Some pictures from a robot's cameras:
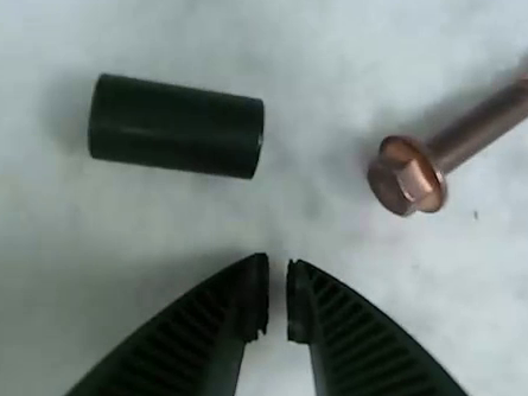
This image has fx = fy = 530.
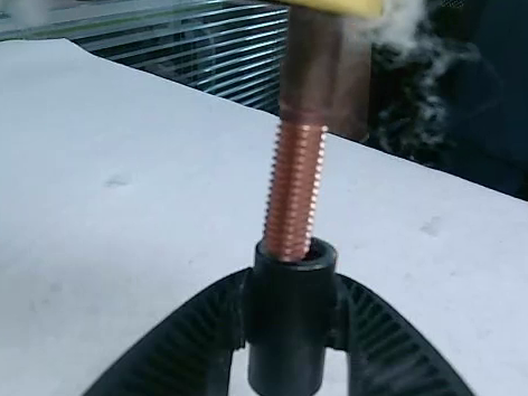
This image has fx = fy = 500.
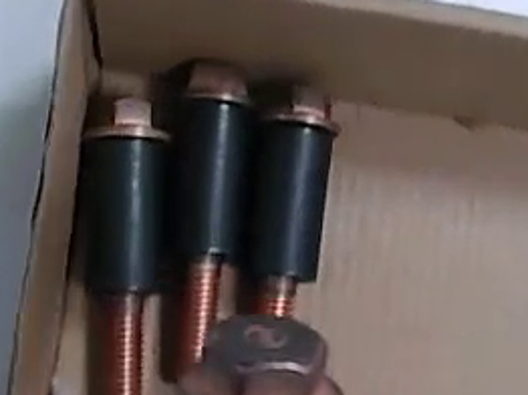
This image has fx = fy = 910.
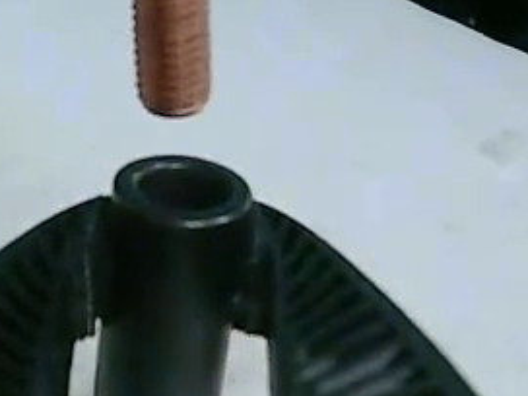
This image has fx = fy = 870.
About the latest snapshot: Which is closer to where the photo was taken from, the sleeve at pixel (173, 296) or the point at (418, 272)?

sleeve at pixel (173, 296)

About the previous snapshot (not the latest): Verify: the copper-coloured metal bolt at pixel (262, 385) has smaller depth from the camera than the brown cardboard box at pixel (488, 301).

yep

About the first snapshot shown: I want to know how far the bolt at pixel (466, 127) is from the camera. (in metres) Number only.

0.128

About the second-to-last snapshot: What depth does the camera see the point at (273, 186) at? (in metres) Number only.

0.210

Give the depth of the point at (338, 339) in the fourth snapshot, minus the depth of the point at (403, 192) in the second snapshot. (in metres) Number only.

-0.309

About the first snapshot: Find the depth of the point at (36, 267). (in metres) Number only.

0.121

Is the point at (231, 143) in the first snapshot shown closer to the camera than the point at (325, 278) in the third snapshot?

yep

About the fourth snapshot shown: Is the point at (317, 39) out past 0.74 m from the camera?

nope

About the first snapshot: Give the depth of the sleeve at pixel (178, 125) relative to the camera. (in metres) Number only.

0.114

